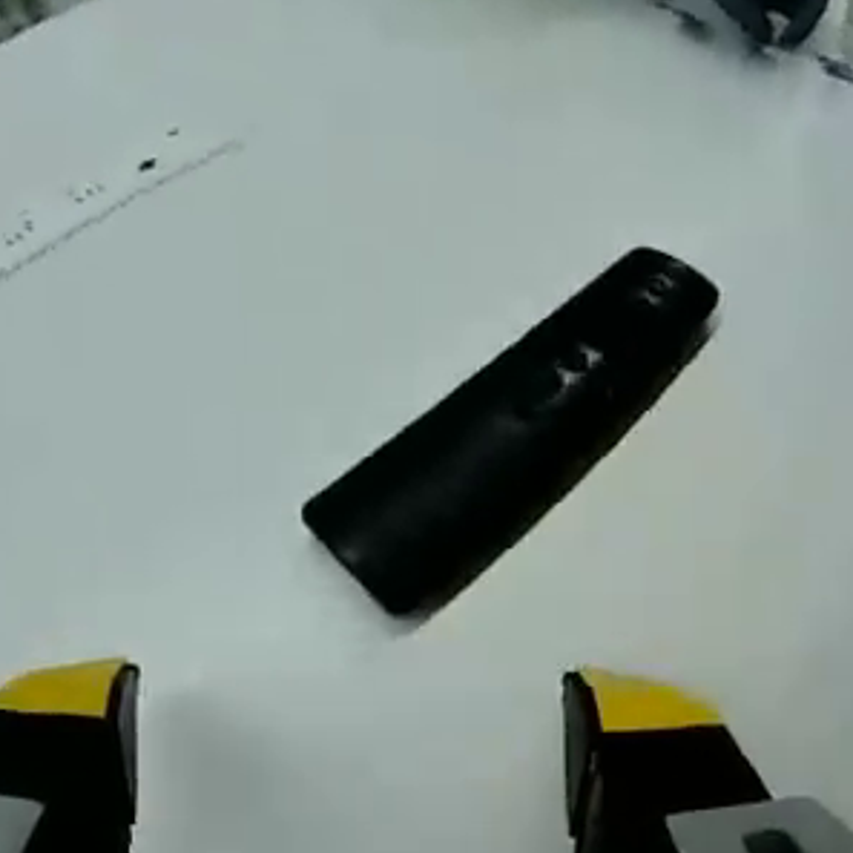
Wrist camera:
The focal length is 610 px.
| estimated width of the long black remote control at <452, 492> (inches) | 1.6 |
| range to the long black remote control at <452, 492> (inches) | 6.0 |
